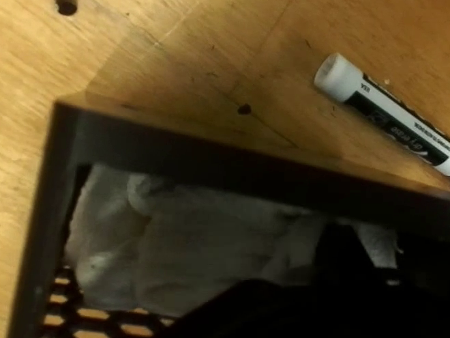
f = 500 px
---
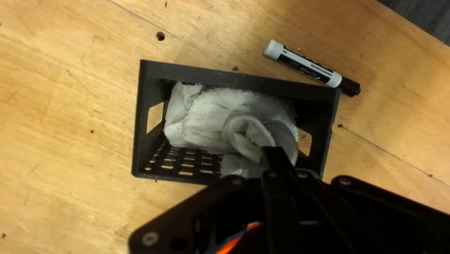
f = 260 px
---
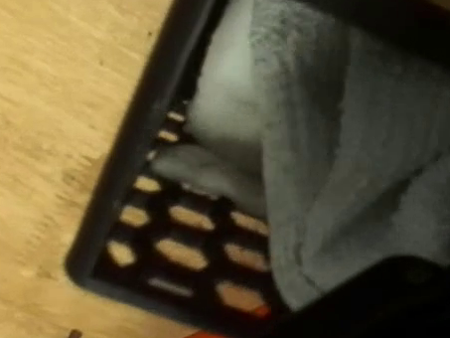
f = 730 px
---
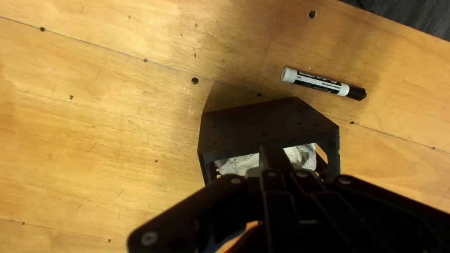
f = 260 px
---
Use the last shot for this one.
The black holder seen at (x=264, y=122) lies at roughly 0.284 m from the camera.
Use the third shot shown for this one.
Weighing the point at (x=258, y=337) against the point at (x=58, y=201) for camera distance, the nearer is the point at (x=258, y=337).
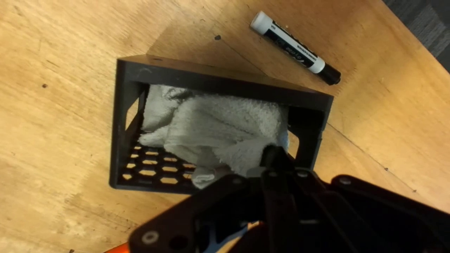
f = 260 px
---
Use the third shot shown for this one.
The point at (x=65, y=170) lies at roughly 0.289 m from the camera.
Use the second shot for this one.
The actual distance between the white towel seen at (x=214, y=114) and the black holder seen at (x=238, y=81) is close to 0.049 m.
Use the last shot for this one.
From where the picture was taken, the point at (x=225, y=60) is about 0.280 m away.
